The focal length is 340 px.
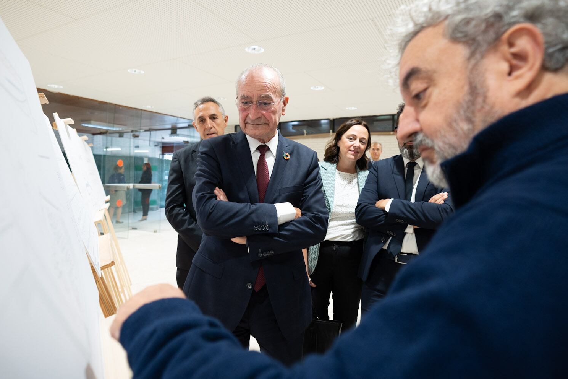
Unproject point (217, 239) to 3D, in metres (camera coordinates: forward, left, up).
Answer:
(1.38, 0.27, -0.20)

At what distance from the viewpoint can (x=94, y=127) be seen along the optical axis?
266 inches

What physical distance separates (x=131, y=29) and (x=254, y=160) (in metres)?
2.84

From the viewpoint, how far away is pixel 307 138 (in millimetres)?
9178

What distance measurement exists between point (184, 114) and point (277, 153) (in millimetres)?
6947

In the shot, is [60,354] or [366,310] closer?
[60,354]

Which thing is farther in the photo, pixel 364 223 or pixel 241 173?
pixel 364 223

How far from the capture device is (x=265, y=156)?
148cm

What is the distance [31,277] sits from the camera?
0.45 metres

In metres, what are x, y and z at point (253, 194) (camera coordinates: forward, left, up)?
(1.39, 0.13, -0.01)

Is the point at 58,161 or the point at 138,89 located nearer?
the point at 58,161

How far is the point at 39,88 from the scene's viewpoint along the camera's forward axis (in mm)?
5419

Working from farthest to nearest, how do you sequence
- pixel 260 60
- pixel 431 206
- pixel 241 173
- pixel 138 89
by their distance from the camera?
1. pixel 138 89
2. pixel 260 60
3. pixel 431 206
4. pixel 241 173

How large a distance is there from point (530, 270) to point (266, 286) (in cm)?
109

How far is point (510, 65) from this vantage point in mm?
543

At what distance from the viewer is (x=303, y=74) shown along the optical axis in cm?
495

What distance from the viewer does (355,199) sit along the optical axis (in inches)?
88.9

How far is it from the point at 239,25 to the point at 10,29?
231cm

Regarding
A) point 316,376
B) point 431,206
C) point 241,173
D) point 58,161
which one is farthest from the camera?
point 431,206

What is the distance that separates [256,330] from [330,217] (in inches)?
39.8

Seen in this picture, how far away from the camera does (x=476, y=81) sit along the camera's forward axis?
56cm

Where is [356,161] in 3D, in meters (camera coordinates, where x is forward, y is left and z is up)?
(2.36, -0.50, 0.20)

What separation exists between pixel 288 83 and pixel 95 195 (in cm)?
357
